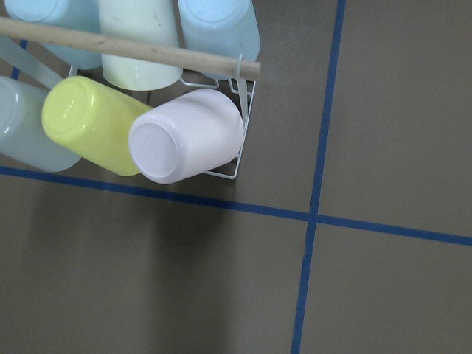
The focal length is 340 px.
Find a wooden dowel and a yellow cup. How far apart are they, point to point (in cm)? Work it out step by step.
Wooden dowel: at (79, 40), depth ≈ 25.0 cm
Yellow cup: at (89, 117), depth ≈ 25.6 cm
Offset across the image ≈ 5.6 cm
Depth offset = 25.6 - 25.0 = 0.6 cm
Total distance = √(offset across the image² + depth offset²) = √(5.6² + 0.6²) = 5.6 cm
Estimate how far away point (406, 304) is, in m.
0.383
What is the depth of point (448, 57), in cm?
41.9
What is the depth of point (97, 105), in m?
0.259
